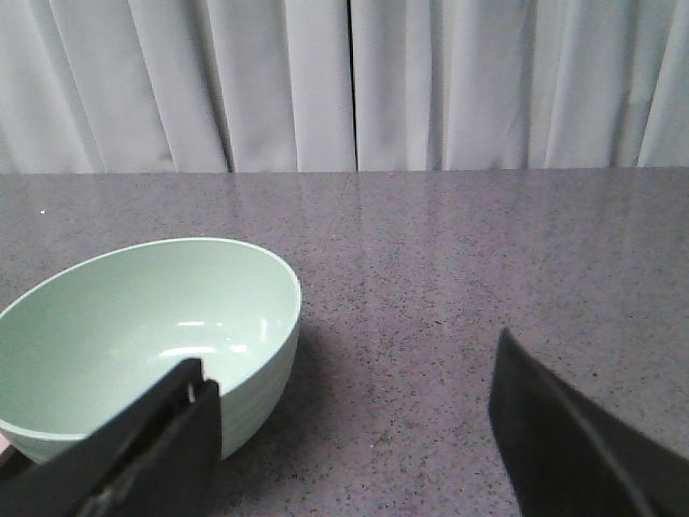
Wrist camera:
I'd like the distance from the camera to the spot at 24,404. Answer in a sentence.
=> The image puts the spot at 24,404 at a depth of 335 mm.
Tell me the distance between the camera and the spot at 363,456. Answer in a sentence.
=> The camera sees the spot at 363,456 at a depth of 353 mm.
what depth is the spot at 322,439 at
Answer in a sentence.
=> The range from the camera to the spot at 322,439 is 366 mm.
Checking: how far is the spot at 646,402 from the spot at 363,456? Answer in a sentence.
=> Measured point to point, the spot at 646,402 and the spot at 363,456 are 204 mm apart.
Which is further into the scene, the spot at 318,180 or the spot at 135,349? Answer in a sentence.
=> Between the spot at 135,349 and the spot at 318,180, the one that lies farther from the camera is the spot at 318,180.
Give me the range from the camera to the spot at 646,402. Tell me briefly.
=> The scene depth at the spot at 646,402 is 377 mm.
